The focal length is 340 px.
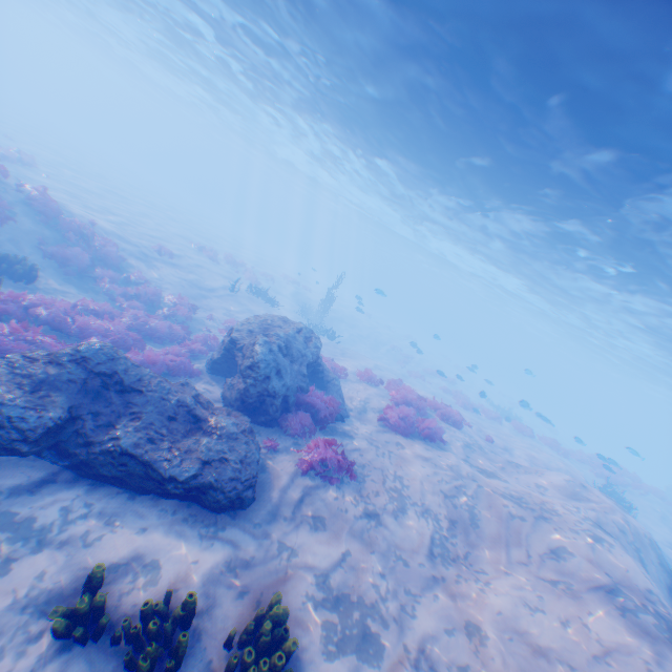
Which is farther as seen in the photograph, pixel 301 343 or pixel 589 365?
pixel 589 365

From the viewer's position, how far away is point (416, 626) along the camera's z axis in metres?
5.67

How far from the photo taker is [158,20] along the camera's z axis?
23.5 m

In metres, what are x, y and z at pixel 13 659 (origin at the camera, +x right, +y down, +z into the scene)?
(-3.63, 3.65, 3.78)

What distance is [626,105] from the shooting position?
895 cm

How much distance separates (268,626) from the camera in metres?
4.43

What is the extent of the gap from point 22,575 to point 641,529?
50.7ft

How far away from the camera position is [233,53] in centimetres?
2119

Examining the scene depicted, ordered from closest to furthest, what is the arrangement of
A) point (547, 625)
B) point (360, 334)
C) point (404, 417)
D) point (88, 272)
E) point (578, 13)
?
point (547, 625) → point (578, 13) → point (404, 417) → point (88, 272) → point (360, 334)

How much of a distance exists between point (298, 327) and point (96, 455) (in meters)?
7.30

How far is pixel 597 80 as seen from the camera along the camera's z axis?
28.6 ft

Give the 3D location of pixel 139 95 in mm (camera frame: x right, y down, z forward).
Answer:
(-45776, -56030, 78125)

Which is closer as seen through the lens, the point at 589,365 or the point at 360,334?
the point at 360,334

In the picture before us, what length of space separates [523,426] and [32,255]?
31195 mm

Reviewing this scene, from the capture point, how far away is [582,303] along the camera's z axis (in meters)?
29.4

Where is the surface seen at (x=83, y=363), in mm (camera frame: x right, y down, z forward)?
(-4659, 513, 6199)

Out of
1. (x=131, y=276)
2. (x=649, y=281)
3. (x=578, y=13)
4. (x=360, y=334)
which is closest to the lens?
(x=578, y=13)

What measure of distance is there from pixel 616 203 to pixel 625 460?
8211 cm

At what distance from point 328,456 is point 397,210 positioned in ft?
110

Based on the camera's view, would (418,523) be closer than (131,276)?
Yes

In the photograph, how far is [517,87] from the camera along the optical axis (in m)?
10.5

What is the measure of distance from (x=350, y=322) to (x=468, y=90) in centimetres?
2816

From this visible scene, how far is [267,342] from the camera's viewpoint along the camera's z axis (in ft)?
31.6
